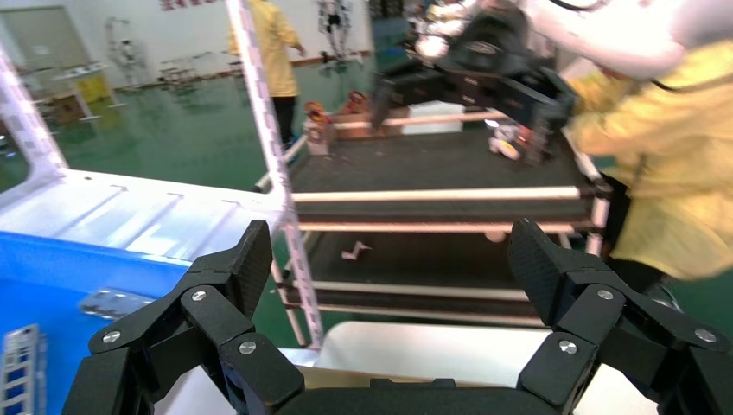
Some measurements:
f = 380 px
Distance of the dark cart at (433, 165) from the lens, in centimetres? 139.9
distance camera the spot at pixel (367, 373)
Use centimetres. 69.0
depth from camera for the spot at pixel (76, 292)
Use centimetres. 50.1
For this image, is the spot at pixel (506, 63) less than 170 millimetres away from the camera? No
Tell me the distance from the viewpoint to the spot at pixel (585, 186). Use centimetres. 106.9
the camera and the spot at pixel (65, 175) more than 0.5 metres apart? Yes
